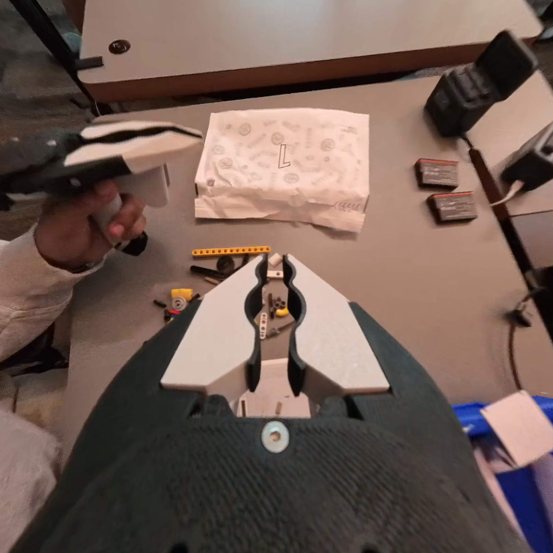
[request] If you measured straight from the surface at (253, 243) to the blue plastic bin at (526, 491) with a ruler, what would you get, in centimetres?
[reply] 40.2 centimetres
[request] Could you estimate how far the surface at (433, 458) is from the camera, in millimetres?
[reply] 50 millimetres
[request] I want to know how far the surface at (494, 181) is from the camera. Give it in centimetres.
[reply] 34.0 centimetres
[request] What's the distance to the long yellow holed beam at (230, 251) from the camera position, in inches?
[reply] 12.1 inches
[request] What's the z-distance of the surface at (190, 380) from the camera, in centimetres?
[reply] 6.5 centimetres
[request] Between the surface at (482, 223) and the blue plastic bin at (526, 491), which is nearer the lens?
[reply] the blue plastic bin at (526, 491)
